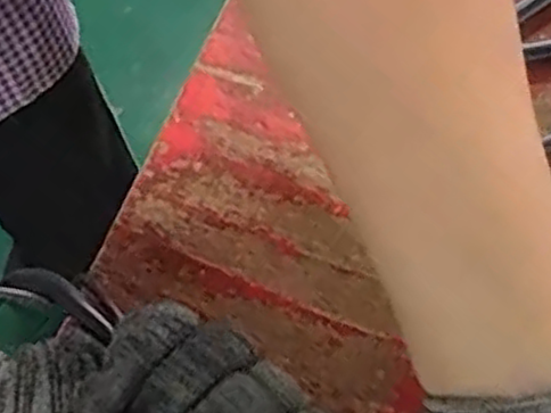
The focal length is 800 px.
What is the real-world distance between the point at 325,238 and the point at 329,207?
0.56 inches

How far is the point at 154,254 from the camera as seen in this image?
0.332 m

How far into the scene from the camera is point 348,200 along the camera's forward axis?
251mm

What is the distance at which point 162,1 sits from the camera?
1.308 meters

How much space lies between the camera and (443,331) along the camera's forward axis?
0.236m

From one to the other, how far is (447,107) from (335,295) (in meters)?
0.115

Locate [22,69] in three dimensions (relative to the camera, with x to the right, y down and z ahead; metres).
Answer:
(-0.199, -0.108, 0.631)

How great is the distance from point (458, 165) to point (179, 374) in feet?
0.333

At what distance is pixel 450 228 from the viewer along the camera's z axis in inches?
9.09

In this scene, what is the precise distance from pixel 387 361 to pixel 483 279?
0.299 ft

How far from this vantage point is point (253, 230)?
334mm

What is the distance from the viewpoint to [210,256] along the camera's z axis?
330mm

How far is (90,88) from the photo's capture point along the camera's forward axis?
0.823 metres

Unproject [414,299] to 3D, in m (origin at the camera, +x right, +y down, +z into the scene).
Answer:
(0.042, 0.028, 0.240)

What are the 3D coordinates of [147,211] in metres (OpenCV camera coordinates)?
(-0.053, 0.001, 0.339)

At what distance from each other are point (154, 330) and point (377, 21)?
11.3 centimetres

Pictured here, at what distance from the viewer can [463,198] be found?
230 mm
